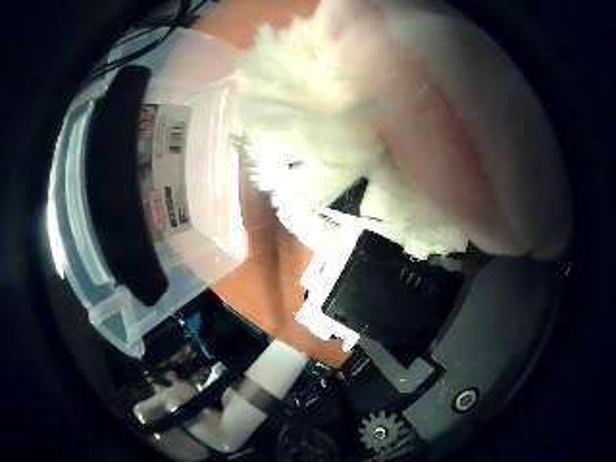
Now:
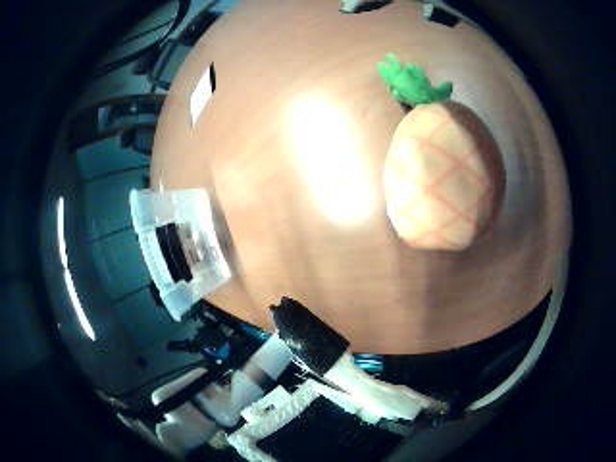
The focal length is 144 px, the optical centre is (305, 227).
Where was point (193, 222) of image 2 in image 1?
[203, 116]
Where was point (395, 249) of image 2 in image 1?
out of view
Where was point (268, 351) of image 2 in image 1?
[275, 364]
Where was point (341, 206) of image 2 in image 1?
out of view
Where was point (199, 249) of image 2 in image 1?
[194, 193]
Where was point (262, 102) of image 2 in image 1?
out of view
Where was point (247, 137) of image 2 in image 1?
out of view
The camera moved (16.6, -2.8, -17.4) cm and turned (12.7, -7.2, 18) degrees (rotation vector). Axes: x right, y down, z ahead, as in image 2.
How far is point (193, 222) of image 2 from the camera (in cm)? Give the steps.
Match in image 1: (203, 116)
Lens distortion: too large to triangulate
Depth by eye ~ 27.6 cm
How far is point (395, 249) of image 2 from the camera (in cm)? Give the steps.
Match in image 1: out of view, so can't triangulate
Depth by eye ~ 14.2 cm
